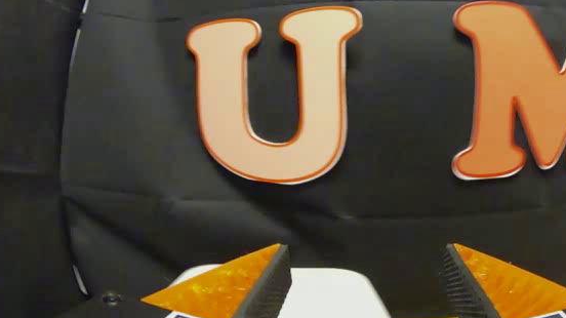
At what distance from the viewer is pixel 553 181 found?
42.9 cm

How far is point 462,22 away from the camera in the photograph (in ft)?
1.403

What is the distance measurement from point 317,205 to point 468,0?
48.0cm

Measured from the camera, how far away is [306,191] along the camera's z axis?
21.56 inches

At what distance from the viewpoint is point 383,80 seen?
19.04 inches

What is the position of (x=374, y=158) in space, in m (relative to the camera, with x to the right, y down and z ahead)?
(0.144, 0.001, 0.506)

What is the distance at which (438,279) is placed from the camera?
0.518 metres

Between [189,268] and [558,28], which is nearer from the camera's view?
[558,28]

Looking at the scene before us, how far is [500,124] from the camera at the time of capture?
1.429 feet

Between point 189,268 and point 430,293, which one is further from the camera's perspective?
point 189,268

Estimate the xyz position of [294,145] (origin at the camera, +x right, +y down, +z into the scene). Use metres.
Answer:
(0.019, -0.026, 0.540)

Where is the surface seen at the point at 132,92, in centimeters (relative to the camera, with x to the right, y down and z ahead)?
(-31.2, -13.2, 61.0)

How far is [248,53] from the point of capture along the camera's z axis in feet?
1.832

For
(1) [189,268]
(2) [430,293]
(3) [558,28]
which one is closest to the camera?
(3) [558,28]

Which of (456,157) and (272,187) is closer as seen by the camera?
(456,157)

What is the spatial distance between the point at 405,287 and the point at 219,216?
1.202 ft

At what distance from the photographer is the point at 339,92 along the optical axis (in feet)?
1.643

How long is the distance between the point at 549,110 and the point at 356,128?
332 millimetres

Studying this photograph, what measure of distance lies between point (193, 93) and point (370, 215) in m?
0.405

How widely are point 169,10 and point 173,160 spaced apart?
0.350 m

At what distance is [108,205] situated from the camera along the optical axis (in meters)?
0.632

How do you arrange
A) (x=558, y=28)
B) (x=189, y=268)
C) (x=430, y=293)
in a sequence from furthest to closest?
(x=189, y=268) → (x=430, y=293) → (x=558, y=28)

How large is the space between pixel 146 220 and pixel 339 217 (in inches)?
15.27
